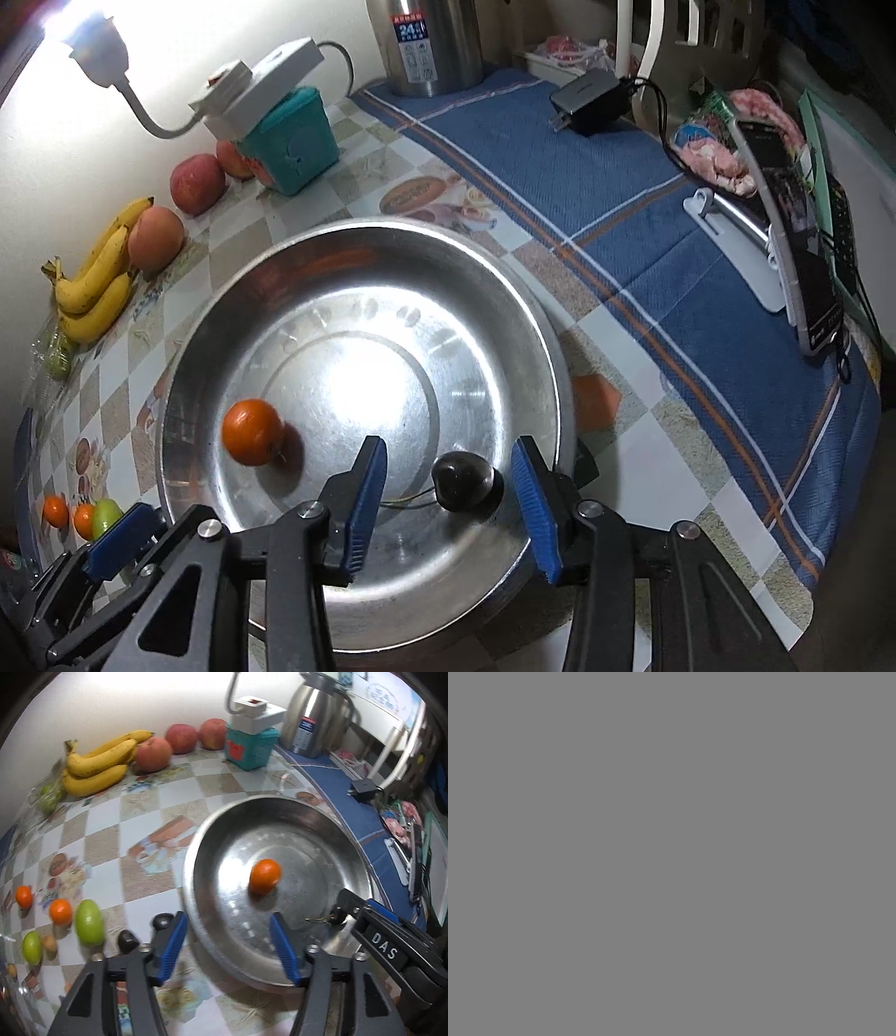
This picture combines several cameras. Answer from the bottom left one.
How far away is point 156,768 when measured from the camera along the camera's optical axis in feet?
0.84

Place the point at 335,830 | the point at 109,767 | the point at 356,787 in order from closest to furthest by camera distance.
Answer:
1. the point at 335,830
2. the point at 109,767
3. the point at 356,787

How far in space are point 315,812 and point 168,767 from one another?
26.9cm

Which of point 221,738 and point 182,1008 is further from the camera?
point 221,738

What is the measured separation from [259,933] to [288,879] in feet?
0.24

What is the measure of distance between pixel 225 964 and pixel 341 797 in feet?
1.26

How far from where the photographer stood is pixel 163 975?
6.3 cm

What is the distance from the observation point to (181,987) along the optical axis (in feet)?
0.45

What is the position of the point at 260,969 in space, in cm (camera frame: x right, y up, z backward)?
(3.1, -9.2, -13.7)

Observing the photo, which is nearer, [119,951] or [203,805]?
[119,951]

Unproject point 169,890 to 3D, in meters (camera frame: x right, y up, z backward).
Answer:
(-0.062, -0.023, -0.179)

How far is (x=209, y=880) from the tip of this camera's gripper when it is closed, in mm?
54

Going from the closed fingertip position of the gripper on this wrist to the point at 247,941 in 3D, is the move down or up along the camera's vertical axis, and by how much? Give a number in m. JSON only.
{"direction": "down", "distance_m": 0.038}

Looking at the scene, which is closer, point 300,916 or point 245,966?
point 245,966

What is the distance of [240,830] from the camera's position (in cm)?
20.9

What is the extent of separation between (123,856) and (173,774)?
0.17 metres

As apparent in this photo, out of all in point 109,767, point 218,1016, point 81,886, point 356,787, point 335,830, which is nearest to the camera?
point 218,1016

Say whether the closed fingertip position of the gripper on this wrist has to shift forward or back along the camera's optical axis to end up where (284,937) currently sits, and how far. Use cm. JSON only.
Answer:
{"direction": "back", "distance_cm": 4.6}

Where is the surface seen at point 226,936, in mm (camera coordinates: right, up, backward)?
(0, -64, -154)

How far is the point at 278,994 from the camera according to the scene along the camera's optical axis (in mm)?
139

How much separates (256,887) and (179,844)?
4.13 inches

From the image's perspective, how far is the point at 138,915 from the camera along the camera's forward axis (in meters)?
0.16

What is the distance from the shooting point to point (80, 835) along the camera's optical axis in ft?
0.64

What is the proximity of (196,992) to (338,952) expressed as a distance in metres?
0.16

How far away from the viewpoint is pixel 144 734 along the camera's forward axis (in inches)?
9.27

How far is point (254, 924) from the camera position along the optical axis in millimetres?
170

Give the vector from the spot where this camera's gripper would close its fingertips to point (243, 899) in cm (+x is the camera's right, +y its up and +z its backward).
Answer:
(1.8, 0.2, -5.0)
